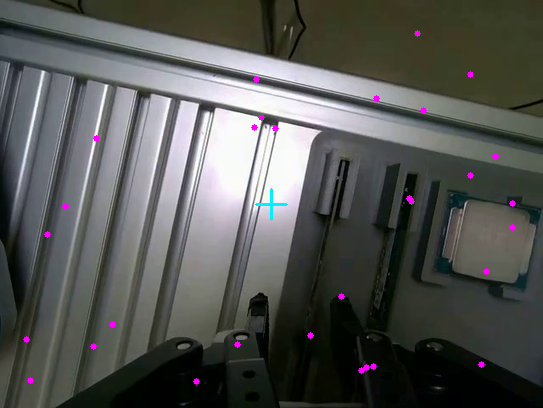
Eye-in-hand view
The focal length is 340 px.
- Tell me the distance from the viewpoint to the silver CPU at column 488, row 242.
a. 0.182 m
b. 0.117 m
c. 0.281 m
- a
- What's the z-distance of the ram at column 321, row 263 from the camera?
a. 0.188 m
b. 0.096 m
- a
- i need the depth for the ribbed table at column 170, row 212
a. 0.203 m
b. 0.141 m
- a
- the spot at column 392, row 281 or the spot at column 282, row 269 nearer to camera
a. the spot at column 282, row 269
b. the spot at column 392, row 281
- b
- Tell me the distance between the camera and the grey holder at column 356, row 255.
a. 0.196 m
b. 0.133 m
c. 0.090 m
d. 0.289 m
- a
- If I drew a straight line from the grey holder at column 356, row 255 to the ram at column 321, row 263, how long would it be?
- 0.024 m
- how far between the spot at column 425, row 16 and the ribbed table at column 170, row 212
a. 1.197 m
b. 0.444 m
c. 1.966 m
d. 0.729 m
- a
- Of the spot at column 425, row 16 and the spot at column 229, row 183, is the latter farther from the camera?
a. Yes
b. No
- b
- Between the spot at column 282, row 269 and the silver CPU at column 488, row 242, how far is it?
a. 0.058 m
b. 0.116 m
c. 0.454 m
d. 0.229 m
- b
